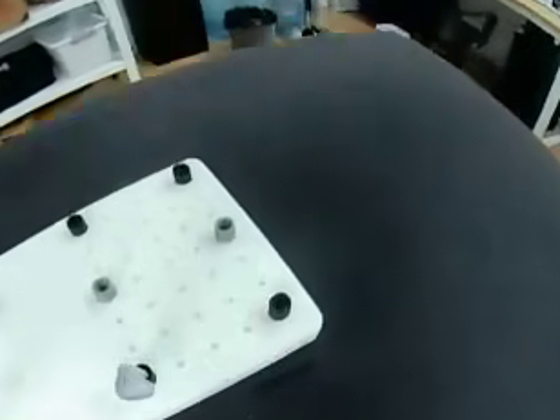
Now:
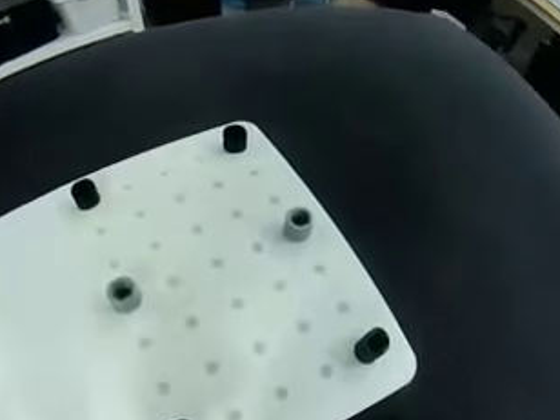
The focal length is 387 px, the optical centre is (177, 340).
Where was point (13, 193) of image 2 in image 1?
[26, 228]
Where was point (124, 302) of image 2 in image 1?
[104, 295]
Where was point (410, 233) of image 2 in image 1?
[322, 225]
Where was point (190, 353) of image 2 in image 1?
[149, 324]
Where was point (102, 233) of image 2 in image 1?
[90, 250]
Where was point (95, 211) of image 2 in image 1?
[84, 236]
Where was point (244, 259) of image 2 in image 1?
[188, 258]
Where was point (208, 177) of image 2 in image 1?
[163, 203]
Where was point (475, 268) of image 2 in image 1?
[383, 244]
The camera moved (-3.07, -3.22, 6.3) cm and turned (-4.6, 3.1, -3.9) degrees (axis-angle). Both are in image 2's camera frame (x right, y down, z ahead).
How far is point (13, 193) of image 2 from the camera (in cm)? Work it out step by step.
In image 1: (26, 228)
Lens distortion: too large to triangulate
Depth by eye: about 19.8 cm
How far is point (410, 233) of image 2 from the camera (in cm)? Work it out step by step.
In image 1: (322, 225)
Lens distortion: too large to triangulate
Depth by eye: about 16.3 cm
